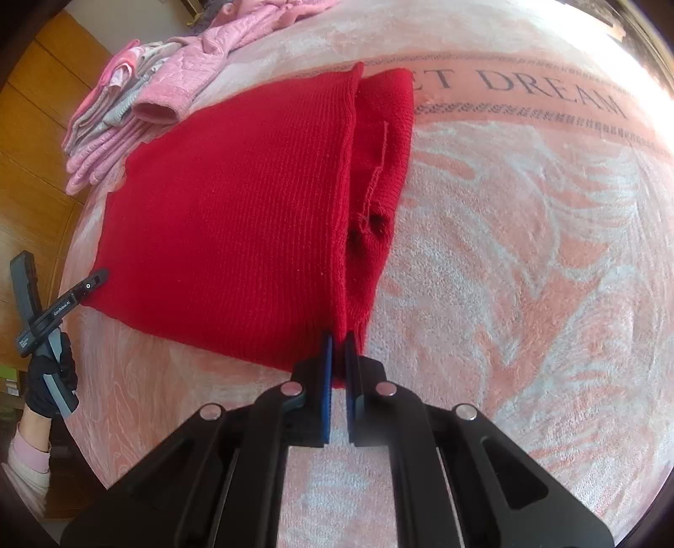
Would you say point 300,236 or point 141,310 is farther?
point 141,310

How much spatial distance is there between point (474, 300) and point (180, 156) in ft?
0.99

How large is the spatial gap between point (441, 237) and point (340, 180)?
0.07m

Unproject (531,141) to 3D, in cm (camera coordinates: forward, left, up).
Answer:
(13.0, -14.1, 9.8)

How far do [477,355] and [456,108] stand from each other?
17.9 centimetres

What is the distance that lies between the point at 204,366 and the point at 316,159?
16.2 cm

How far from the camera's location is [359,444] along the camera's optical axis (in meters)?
0.07

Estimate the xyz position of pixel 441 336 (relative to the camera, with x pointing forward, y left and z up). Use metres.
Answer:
(0.122, -0.052, -0.031)

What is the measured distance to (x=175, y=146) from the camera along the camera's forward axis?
0.785ft

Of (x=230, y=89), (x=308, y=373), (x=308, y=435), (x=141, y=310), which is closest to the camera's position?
(x=308, y=435)

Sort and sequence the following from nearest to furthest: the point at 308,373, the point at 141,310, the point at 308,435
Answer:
the point at 308,435
the point at 308,373
the point at 141,310

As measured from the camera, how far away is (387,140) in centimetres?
15.1

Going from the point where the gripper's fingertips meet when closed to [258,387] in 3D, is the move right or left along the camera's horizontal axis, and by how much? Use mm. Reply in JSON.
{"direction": "left", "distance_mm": 50}

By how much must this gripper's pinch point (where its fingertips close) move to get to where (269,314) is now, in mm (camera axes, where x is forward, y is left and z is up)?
(6, 38, 16)

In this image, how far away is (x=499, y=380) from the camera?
4.14 inches

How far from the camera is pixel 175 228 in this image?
17.8 centimetres

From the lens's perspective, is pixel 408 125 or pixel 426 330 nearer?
pixel 426 330

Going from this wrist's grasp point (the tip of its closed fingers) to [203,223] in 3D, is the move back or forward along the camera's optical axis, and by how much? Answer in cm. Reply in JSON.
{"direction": "forward", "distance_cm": 3.9}

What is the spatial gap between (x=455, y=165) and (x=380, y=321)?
110mm

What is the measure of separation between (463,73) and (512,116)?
0.08 meters

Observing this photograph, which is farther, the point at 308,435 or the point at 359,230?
the point at 359,230

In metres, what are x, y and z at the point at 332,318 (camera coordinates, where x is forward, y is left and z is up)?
(0.126, 0.003, -0.021)

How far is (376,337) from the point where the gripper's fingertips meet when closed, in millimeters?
20

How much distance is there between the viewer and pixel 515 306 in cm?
11.3

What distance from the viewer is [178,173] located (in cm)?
20.7

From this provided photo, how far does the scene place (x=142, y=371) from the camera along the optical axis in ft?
0.59

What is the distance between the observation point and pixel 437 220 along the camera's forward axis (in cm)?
14.0
